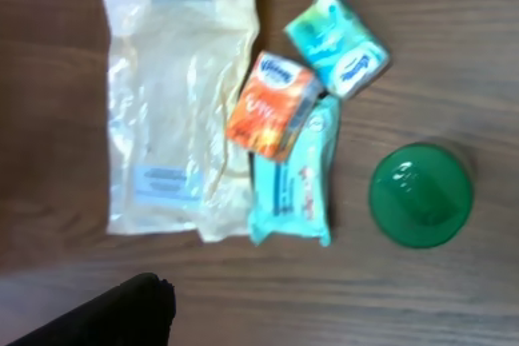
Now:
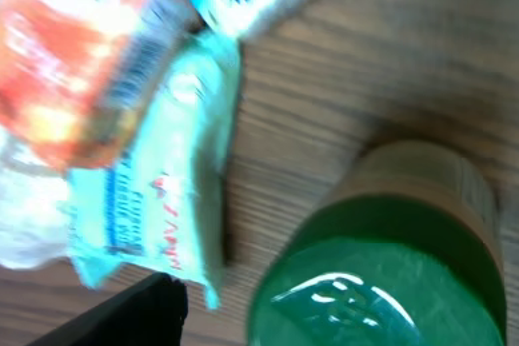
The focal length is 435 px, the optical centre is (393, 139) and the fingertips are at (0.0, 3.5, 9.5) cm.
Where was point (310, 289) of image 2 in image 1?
[392, 173]
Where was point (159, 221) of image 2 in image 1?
[302, 192]
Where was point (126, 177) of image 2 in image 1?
[286, 170]
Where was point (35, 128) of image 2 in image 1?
[259, 140]
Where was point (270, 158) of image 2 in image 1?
[354, 161]
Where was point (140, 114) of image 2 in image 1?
[296, 136]
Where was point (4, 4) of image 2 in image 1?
[246, 90]
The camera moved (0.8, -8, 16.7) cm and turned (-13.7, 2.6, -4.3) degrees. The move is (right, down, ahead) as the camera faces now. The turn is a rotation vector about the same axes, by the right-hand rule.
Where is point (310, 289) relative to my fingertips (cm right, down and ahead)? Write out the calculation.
Same point in image 1: (392, 173)
Lens distortion: small
With the camera's turn undone = (392, 173) rotated by (13.7, -2.6, 4.3) degrees = (373, 67)
Shift in y = 67 - 289 = -222 px
Pixels from centre = 67 - 139 = -72 px
Depth = (focal length × move down - pixels from centre × move ahead) / shift = (435 × (-8) - (-72) × 16.7) / (-222) = (-3480 - (-1202.4)) / (-222) = -2277.6 / (-222) = 10.3 cm
Right of the camera = (x - centre x) × depth / focal length = (310 - 393) × 10.3 / 435 = -2.0 cm
Down from the camera = (y - centre y) × depth / focal length = (289 - 139) × 10.3 / 435 = 3.6 cm
From the fingertips = (right, down, depth) - fingertips = (-2.0, 3.6, 10.3) - (0.0, 3.5, 9.5) = (-2.0, 0.1, 0.8) cm
If I closed now, would that point be between the fingertips? maybe
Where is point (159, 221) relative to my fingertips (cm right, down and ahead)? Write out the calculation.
Same point in image 1: (302, 192)
Lens distortion: small
With the camera's turn undone = (302, 192) rotated by (13.7, -2.6, 4.3) degrees = (281, 80)
Shift in y = 80 - 221 = -141 px
Pixels from centre = 80 - 139 = -59 px
Depth = (focal length × move down - pixels from centre × move ahead) / shift = (435 × (-8) - (-59) × 16.7) / (-141) = (-3480 - (-985.3)) / (-141) = -2494.7 / (-141) = 17.7 cm
Right of the camera = (x - centre x) × depth / focal length = (159 - 393) × 17.7 / 435 = -9.5 cm
Down from the camera = (y - centre y) × depth / focal length = (221 - 139) × 17.7 / 435 = 3.3 cm
From the fingertips = (right, down, depth) - fingertips = (-9.5, 3.3, 17.7) - (0.0, 3.5, 9.5) = (-9.5, -0.2, 8.2) cm
If I closed now, would that point be between the fingertips? no
